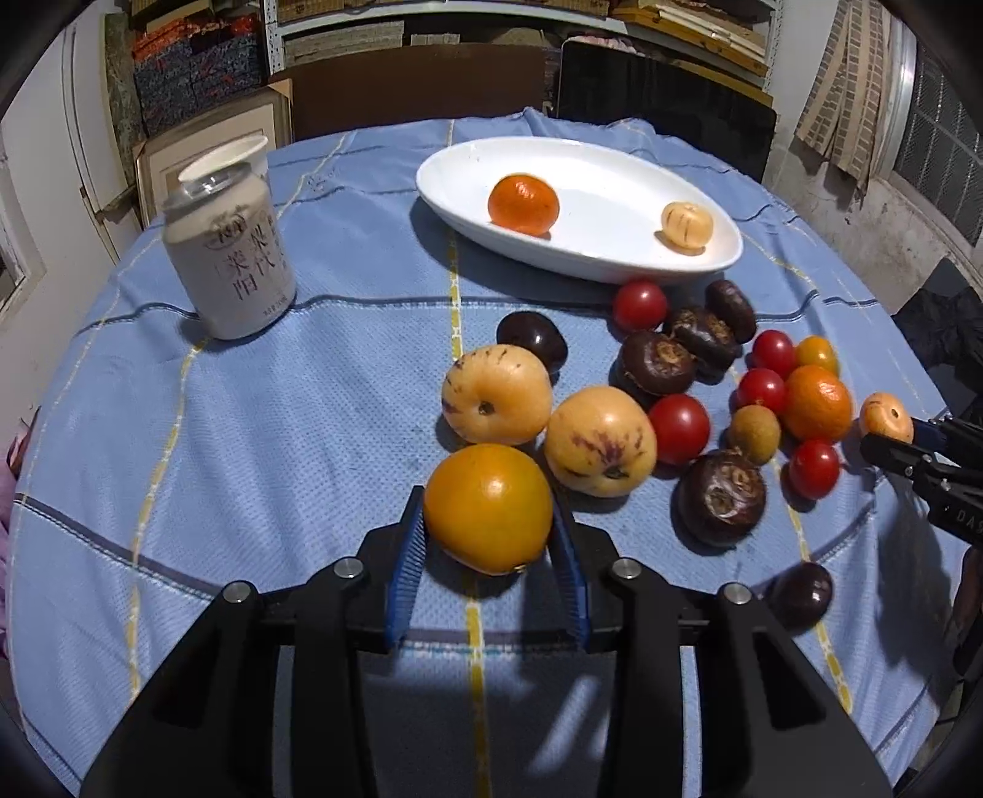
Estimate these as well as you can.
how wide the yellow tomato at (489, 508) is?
approx. 37 millimetres
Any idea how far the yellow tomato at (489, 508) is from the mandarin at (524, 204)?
approx. 182 millimetres
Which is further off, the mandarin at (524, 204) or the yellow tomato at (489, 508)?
the mandarin
